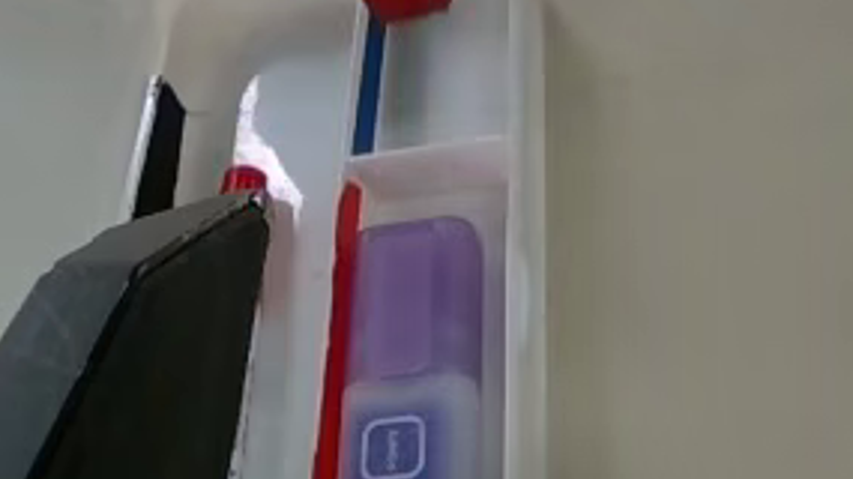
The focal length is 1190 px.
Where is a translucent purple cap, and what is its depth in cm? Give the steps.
Pixel: (423, 267)
Edges: (354, 300), (480, 300)
Size in the image = 480 - 354 = 126 px
Physical size ≈ 2.6 cm
Depth = focal length × physical size / size in the image = 1190 × 2.6 / 126 = 24.6 cm
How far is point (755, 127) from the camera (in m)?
0.24
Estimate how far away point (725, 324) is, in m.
0.22
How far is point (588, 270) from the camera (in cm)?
23.4
